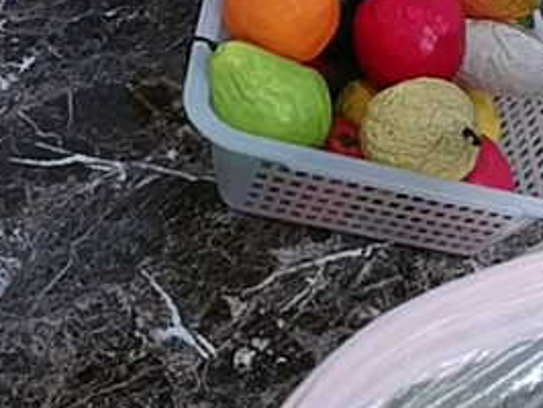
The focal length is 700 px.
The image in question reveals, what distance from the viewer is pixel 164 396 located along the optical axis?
381mm

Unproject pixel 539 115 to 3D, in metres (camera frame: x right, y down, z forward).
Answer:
(0.196, -0.062, 0.482)

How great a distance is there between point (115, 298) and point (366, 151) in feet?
0.57

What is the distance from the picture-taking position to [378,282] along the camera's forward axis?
0.46 metres

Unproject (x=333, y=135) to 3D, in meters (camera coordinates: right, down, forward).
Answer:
(0.039, -0.043, 0.440)

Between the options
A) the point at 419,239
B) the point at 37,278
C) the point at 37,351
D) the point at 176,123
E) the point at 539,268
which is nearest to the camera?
the point at 539,268

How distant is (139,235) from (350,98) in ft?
0.56

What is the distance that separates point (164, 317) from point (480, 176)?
0.21m

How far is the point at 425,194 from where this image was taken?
379mm

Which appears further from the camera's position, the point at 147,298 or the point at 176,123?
the point at 176,123

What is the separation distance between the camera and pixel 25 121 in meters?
0.48

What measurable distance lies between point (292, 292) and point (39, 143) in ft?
0.66

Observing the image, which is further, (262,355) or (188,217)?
(188,217)

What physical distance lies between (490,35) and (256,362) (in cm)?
27.1

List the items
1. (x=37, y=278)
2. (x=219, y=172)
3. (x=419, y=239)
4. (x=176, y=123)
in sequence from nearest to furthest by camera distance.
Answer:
1. (x=37, y=278)
2. (x=219, y=172)
3. (x=419, y=239)
4. (x=176, y=123)

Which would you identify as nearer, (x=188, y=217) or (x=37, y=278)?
(x=37, y=278)

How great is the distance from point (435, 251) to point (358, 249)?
0.06 m

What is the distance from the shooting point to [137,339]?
1.308ft

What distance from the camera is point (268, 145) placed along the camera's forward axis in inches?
14.73

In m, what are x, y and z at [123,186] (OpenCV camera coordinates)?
(-0.099, -0.011, 0.463)

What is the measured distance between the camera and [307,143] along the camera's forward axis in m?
0.40

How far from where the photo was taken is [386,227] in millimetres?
456

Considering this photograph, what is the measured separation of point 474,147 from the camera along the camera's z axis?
0.39 m
